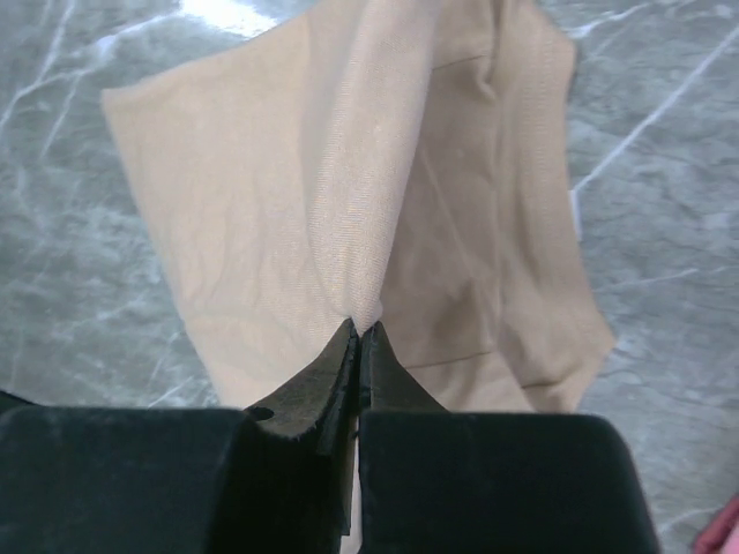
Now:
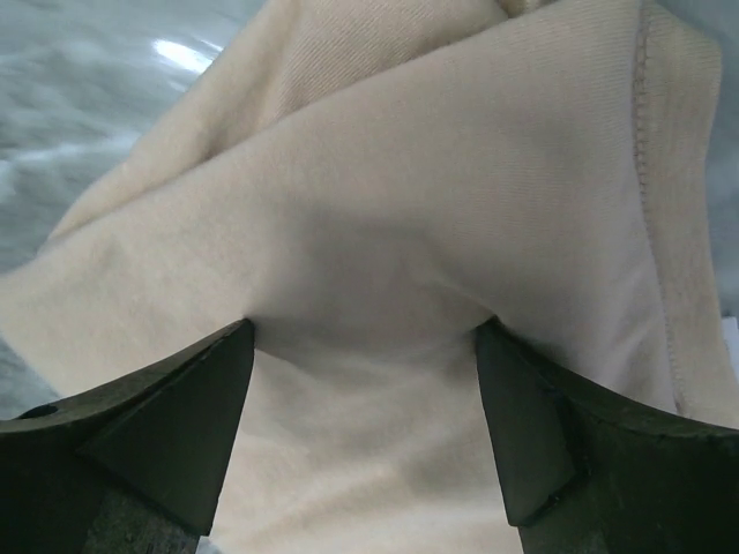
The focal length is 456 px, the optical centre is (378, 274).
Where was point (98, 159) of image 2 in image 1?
[176, 23]
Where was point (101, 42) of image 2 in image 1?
out of view
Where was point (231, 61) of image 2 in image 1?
out of view
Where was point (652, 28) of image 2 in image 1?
out of view
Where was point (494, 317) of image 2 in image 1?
moved
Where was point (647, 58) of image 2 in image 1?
out of view
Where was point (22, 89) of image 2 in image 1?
out of view
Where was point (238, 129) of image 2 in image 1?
out of view
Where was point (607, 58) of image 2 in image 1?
out of view
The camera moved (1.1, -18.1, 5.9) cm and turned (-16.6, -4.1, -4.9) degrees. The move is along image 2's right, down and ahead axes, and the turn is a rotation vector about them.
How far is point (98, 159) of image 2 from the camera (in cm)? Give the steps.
Match in image 1: (176, 23)
Lens distortion: small
Corrected for the turn = (176, 23) rotated by (16.6, 4.1, 4.9) degrees = (202, -197)
Disparity in y = -197 − 159 = -356 px
Pixels from centre = -197 − 274 = -471 px
Depth = (focal length × move down − pixels from centre × move ahead) ÷ disparity = (456 × (-18.1) − (-471) × 5.9) ÷ (-356) = (-8253.6 − (-2778.9)) ÷ (-356) = -5474.7 ÷ (-356) = 15.4 cm
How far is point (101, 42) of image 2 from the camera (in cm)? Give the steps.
Match in image 1: out of view, so can't triangulate
Depth by eye ≈ 12.8 cm
